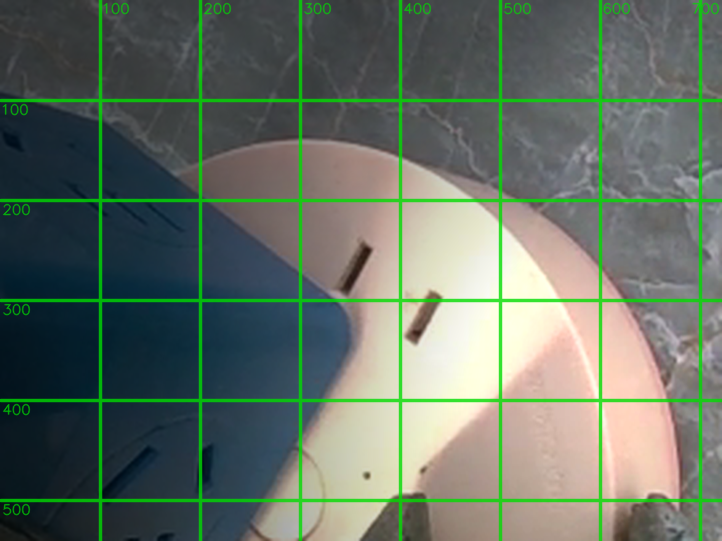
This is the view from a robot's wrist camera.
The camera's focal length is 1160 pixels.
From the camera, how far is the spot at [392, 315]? Somewhere near 0.156 metres.
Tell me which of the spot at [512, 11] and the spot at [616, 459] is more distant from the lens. The spot at [512, 11] is further.
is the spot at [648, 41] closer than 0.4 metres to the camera yes
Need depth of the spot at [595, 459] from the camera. Close to 0.139 metres.
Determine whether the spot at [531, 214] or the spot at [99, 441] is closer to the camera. Looks like the spot at [99, 441].
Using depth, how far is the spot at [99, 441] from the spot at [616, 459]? It comes to 0.061 metres.
